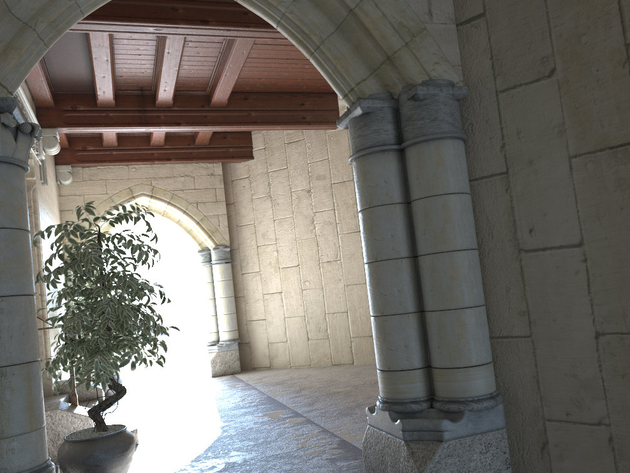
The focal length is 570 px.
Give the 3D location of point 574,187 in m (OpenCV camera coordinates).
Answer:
(0.99, -0.19, 2.17)

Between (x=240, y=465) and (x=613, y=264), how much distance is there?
7.60ft

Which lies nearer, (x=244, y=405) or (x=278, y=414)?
(x=278, y=414)

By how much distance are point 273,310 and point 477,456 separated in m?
5.73

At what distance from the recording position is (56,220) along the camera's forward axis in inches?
265

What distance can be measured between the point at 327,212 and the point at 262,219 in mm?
1004

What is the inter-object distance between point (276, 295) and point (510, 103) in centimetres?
574

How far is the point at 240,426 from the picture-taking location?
14.1 ft

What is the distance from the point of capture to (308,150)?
764 cm

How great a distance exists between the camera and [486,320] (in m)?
2.30

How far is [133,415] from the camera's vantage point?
4667 millimetres

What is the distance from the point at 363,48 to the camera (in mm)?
2413

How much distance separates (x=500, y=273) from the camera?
2.37 metres

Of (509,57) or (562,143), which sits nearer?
(562,143)

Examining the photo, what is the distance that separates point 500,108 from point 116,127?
4.70 meters

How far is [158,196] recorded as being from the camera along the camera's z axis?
25.2 ft

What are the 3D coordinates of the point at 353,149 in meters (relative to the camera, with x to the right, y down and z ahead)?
(0.17, -0.38, 2.50)

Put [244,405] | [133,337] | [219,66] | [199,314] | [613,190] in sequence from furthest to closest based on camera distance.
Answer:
[199,314]
[219,66]
[244,405]
[133,337]
[613,190]

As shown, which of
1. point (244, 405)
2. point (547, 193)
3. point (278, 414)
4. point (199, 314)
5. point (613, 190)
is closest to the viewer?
point (613, 190)

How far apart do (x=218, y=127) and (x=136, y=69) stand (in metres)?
1.13

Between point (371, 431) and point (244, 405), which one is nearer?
point (371, 431)

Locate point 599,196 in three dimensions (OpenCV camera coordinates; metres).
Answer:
(1.06, -0.15, 2.11)

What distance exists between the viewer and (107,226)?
756 cm
